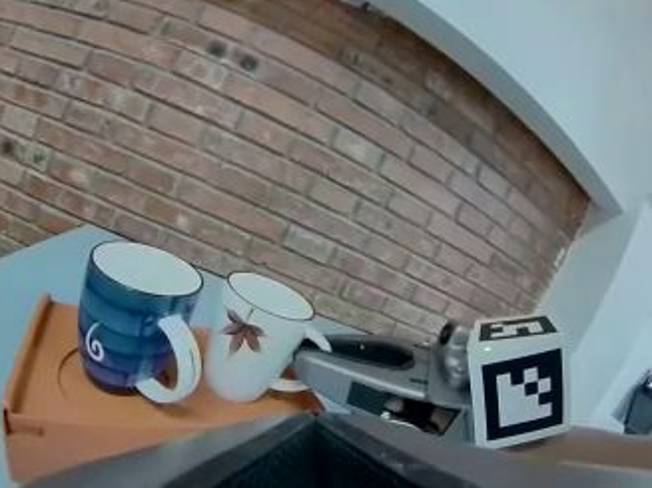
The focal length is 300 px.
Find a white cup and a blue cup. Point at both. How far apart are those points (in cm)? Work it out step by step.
White cup: pixel (264, 321), depth ~ 20.4 cm
Blue cup: pixel (138, 295), depth ~ 15.1 cm
Difference in the image plane ~ 6.6 cm
Depth difference = 20.4 - 15.1 = 5.3 cm
Straight-line distance = sqrt(difference in the image plane**2 + depth difference**2) = sqrt(6.6**2 + 5.3**2) = 8.5 cm
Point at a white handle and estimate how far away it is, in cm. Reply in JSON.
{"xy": [174, 327], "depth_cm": 16.2}
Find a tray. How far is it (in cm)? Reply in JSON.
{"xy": [58, 423], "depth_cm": 13.6}
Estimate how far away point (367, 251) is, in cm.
68.0
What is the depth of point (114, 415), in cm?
16.4
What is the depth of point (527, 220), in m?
0.728
